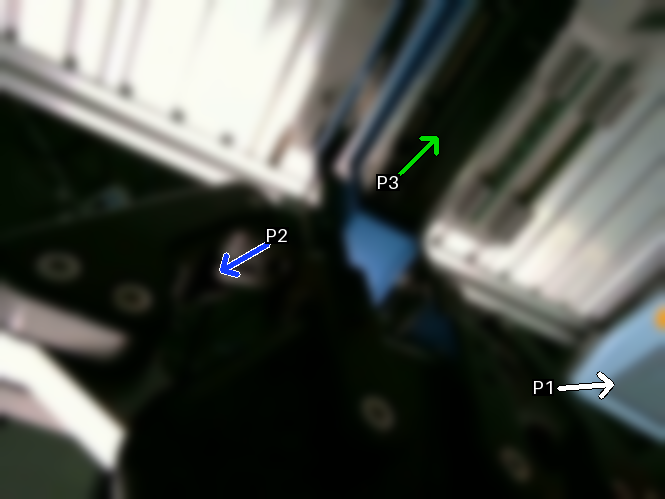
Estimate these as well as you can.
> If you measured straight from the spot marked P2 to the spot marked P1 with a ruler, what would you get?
46.5 centimeters.
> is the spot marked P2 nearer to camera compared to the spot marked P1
Yes.
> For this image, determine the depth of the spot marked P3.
11.6 centimeters.
